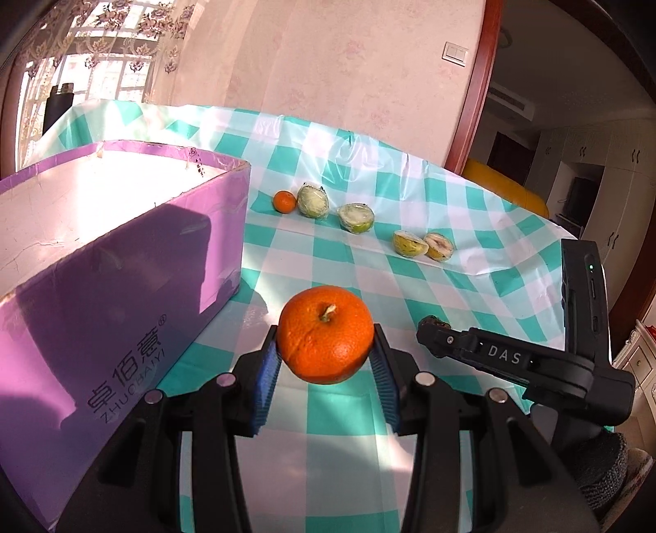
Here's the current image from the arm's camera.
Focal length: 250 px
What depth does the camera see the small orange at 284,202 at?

41.2 cm

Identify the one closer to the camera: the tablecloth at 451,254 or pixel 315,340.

Pixel 315,340

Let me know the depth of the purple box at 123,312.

8.2 cm

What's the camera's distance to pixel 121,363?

8.5 cm

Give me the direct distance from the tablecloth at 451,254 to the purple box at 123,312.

46.0 cm

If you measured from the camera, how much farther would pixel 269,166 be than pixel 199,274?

30.4 cm

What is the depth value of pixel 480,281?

40.3 cm

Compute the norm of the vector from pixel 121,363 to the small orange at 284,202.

36.5 cm

